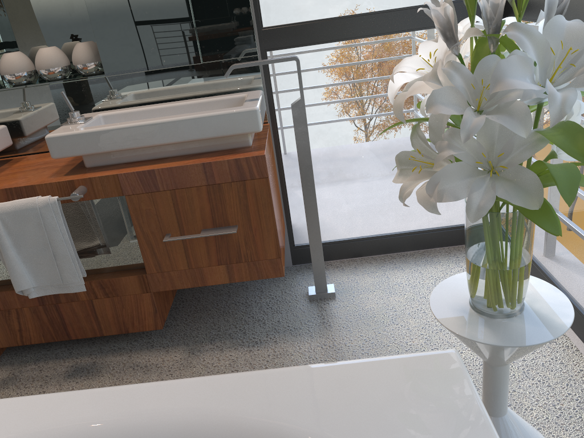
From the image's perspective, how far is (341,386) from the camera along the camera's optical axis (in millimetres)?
954

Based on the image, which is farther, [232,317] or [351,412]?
[232,317]

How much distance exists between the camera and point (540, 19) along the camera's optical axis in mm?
940

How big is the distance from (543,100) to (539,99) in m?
0.01

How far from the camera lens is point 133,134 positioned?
5.70ft

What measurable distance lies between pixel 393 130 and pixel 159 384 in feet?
12.6

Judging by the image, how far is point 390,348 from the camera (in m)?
1.79

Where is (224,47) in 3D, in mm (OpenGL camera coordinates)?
(-267, 662, -2014)

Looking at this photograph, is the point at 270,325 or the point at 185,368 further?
the point at 270,325

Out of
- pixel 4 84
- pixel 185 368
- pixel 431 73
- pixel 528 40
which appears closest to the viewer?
pixel 528 40

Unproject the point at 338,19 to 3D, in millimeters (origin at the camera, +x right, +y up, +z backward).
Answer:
(183, 766, -1995)

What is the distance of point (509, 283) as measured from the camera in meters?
1.06

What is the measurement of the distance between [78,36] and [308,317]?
1557 mm

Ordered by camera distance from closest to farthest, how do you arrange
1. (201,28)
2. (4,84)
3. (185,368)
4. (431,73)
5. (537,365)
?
1. (431,73)
2. (537,365)
3. (185,368)
4. (201,28)
5. (4,84)

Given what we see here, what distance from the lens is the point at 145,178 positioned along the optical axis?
5.70 feet

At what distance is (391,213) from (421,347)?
550cm

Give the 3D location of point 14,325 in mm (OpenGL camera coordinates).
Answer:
(-1085, -438, -1977)

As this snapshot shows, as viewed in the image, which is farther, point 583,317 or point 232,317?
point 232,317

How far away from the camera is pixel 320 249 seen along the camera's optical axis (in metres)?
2.06

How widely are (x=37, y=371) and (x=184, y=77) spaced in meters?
1.28

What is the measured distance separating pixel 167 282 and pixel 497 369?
1190 mm

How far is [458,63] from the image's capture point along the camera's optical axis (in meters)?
0.87

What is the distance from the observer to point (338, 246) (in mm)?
2393
